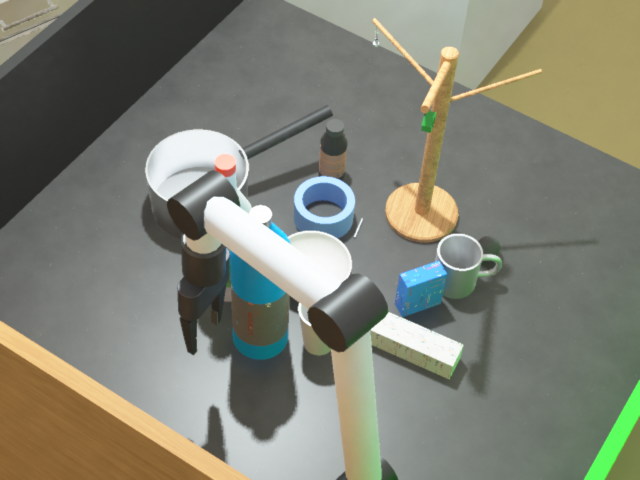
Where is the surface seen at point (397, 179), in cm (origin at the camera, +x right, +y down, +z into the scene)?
(13.7, -10.7, 204.2)

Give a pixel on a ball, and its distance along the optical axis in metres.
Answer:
(490, 245), 1.914 metres

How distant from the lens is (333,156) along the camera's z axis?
77.52 inches

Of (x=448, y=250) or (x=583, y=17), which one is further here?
(x=583, y=17)

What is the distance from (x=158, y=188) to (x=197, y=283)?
20.89 inches

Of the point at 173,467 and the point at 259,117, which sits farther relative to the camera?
the point at 259,117

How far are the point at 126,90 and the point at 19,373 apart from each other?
0.959 metres

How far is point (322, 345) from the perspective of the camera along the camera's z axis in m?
1.787

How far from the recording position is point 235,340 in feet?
5.923

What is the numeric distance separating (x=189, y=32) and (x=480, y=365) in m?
0.852

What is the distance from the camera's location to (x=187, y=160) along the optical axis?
6.616 feet

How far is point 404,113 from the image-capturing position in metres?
2.139

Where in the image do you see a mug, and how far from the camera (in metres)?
[463,257], 1.914 metres

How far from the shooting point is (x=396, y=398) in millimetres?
1776

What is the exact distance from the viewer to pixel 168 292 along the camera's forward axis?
1877 millimetres

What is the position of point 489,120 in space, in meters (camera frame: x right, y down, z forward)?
(0.314, -0.221, 2.138)

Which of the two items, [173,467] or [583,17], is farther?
[583,17]

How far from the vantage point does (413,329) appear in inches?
71.03

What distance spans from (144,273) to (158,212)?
0.106 metres
